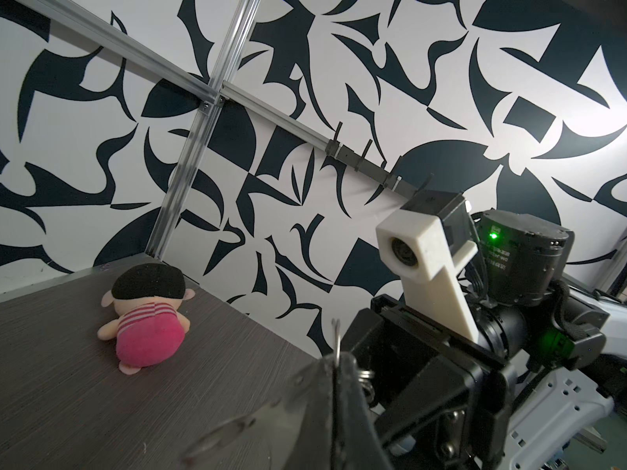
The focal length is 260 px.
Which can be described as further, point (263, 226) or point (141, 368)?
point (263, 226)

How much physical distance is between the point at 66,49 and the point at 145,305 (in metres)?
0.371

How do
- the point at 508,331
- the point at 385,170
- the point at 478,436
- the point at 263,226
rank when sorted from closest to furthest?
the point at 478,436, the point at 508,331, the point at 385,170, the point at 263,226

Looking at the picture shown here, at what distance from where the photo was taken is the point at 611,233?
0.556 meters

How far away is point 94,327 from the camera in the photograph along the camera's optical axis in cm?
47.8

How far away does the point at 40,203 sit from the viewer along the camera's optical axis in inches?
18.41

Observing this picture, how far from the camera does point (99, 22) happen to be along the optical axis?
0.384m

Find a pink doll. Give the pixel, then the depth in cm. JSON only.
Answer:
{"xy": [146, 325], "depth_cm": 44.4}

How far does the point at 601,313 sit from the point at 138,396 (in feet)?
1.858

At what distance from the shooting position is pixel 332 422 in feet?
0.221

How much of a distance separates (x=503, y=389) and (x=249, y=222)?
2.141 ft

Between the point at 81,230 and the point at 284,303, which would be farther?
the point at 284,303

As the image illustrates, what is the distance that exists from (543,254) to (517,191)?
537 millimetres

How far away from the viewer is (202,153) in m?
0.708

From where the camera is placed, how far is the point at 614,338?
0.903ft

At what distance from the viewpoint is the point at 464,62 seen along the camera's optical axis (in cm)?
55.8

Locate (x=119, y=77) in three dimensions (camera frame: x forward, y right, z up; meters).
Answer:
(0.470, -0.331, 0.254)

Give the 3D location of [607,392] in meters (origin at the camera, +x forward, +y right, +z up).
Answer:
(0.320, 0.382, -0.192)
